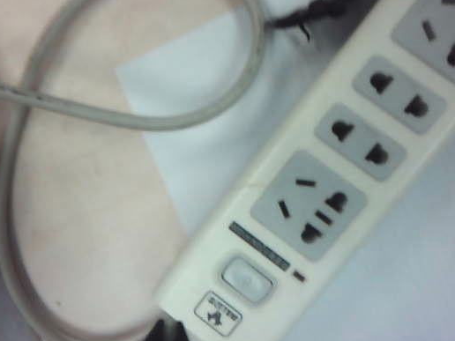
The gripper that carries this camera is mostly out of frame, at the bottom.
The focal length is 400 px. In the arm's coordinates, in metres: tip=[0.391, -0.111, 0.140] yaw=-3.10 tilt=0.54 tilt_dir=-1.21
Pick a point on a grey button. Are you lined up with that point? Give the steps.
Grey button: at (241, 276)
Going straight down, the gripper lands at: (217, 259)
Gap right in the image ~ 0.010 m
Gap up in the image ~ -0.006 m
Image right, in the arm's axes = (cos(yaw), sin(yaw)) = (cos(-3.10), sin(-3.10)) = (-0.999, -0.042)
Image up, in the arm's axes = (-sin(yaw), cos(yaw)) = (0.042, -0.999)
Move = gap right * image right + gap up * image up = 0.010 * (-0.999, -0.042) + (-0.006) * (0.042, -0.999) = (-0.010, 0.006) m
New position = tip + move = (0.391, -0.111) + (-0.010, 0.006) = (0.381, -0.105) m
Length of the move = sqrt((-0.010)**2 + 0.006**2) = 0.012 m
Lined up (within 0.02 m)? 0.012 < 0.02, so yes
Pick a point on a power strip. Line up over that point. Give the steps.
Power strip: at (401, 86)
Going straight down, the gripper lands at: (217, 259)
Gap right in the image ~ 0.069 m
Gap up in the image ~ 0.071 m
Image right, in the arm's axes = (cos(yaw), sin(yaw)) = (cos(-3.10), sin(-3.10)) = (-0.999, -0.042)
Image up, in the arm's axes = (-sin(yaw), cos(yaw)) = (0.042, -0.999)
Move = gap right * image right + gap up * image up = 0.069 * (-0.999, -0.042) + 0.071 * (0.042, -0.999) = (-0.066, -0.074) m
New position = tip + move = (0.391, -0.111) + (-0.066, -0.074) = (0.325, -0.185) m
Length of the move = sqrt((-0.066)**2 + (-0.074)**2) = 0.099 m
Lined up already (within 0.02 m)? 0.099 >= 0.02, so no
